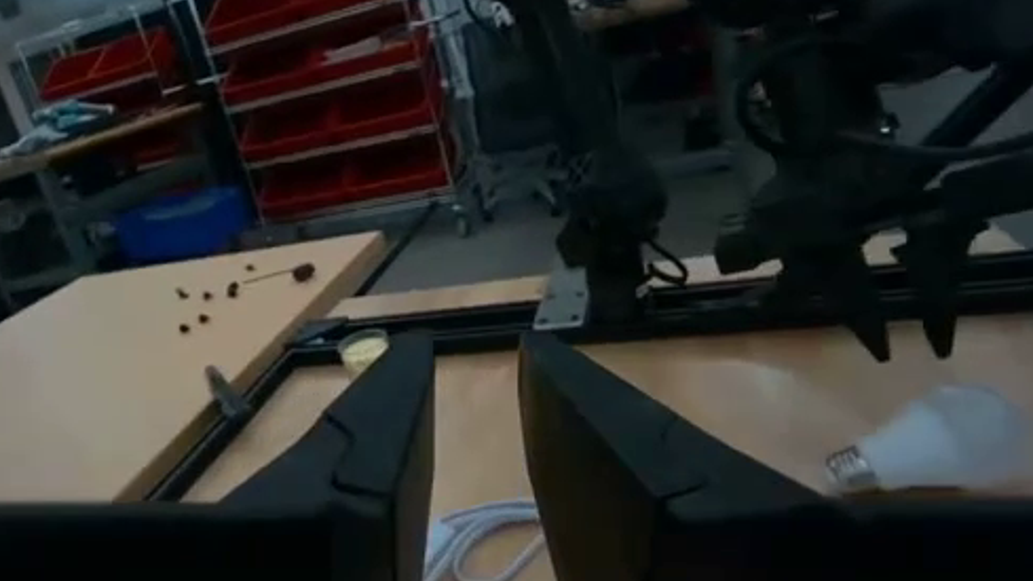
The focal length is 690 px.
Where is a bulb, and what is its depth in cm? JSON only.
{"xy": [958, 440], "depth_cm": 37.9}
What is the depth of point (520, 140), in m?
3.495
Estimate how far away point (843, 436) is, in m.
0.457
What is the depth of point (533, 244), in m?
3.045
